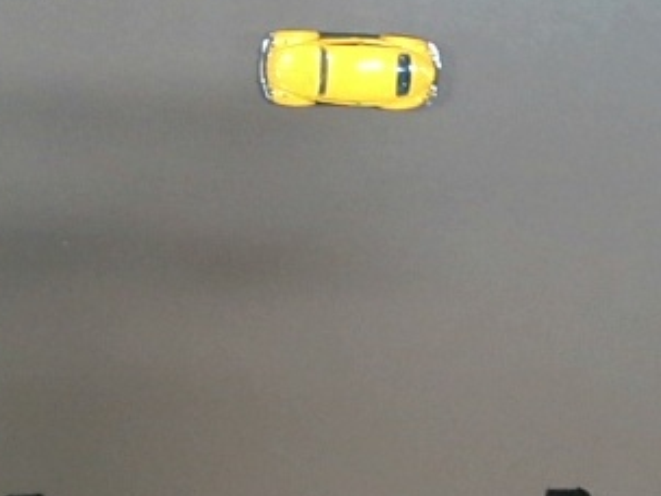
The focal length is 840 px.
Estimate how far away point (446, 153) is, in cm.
55.6
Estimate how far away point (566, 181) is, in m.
0.56
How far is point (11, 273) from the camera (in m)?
0.58
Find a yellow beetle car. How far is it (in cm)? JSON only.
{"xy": [309, 68], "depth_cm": 51.2}
